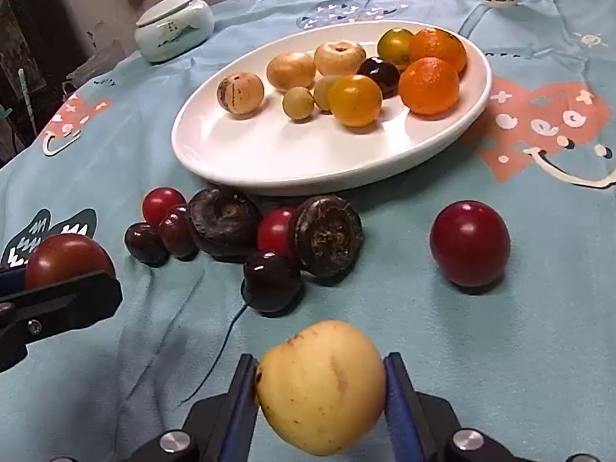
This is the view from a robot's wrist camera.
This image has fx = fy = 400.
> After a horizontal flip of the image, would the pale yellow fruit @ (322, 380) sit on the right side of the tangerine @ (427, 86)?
yes
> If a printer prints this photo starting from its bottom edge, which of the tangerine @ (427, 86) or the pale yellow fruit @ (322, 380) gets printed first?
the pale yellow fruit
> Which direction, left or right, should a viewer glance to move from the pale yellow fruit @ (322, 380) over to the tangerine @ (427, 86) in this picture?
right
